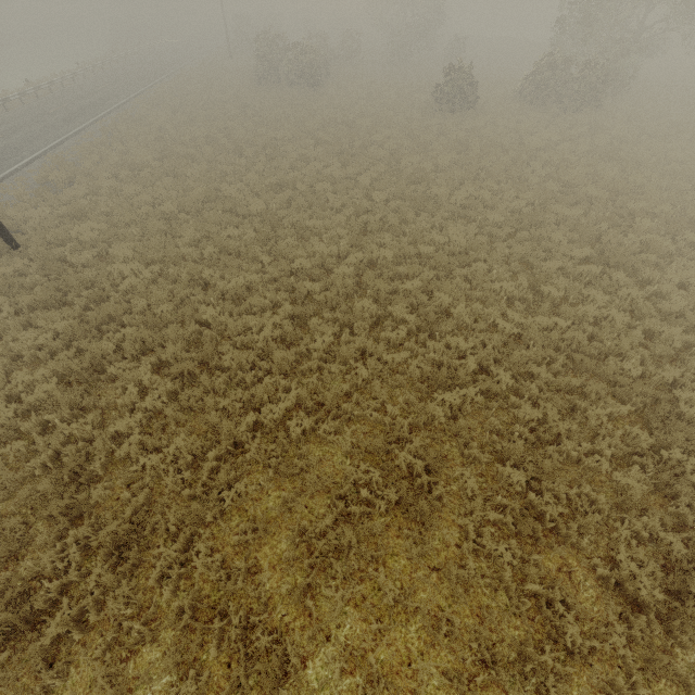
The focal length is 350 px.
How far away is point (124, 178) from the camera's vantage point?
16.0 meters

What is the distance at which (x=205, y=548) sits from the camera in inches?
219

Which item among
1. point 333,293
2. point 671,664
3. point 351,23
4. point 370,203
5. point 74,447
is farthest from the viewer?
point 351,23

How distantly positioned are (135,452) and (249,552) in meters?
2.87

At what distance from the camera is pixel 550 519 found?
6.01 meters

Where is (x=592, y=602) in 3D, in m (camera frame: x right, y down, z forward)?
(3.71, 3.85, 5.26)

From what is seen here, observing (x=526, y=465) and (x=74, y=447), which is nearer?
(x=526, y=465)

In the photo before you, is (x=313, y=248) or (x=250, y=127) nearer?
(x=313, y=248)

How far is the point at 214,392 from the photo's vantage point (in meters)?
8.04

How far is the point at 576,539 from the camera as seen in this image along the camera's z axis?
5680mm

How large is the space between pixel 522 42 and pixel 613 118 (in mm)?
34077

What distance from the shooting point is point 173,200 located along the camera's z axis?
547 inches

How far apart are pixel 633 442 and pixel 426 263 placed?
7.21 m

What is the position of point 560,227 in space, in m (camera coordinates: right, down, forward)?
(7.60, -4.28, 12.38)

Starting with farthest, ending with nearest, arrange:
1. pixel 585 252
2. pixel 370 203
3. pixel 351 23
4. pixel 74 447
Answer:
1. pixel 351 23
2. pixel 370 203
3. pixel 585 252
4. pixel 74 447

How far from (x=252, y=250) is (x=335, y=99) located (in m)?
21.2

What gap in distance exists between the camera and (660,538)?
5.65 metres

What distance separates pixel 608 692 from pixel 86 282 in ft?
47.1

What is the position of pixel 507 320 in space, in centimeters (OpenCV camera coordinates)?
(441, -73, 957)

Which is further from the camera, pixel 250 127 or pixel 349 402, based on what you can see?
pixel 250 127

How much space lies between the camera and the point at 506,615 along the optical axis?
16.7 feet

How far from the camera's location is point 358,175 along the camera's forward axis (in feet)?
53.8
